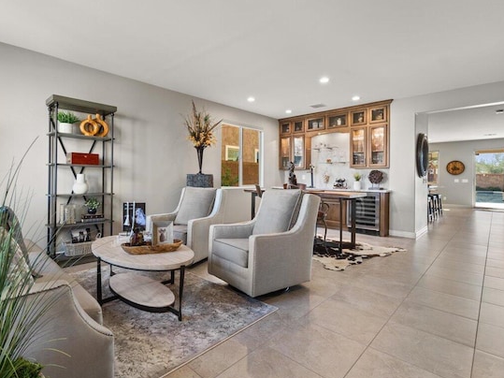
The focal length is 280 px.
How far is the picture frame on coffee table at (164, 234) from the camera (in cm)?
253.5
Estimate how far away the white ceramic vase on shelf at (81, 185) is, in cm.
369.5
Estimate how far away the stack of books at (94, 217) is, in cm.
376.4
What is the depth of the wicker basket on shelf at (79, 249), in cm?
359.2
